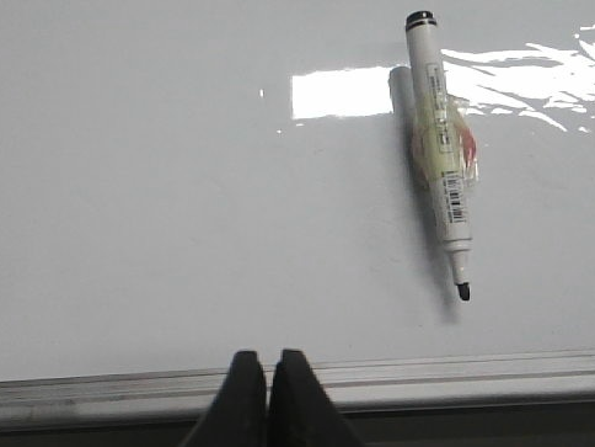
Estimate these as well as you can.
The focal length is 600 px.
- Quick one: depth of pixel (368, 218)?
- Estimated at 0.29 m.
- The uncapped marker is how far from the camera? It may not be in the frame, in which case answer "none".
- Looks like 0.28 m.
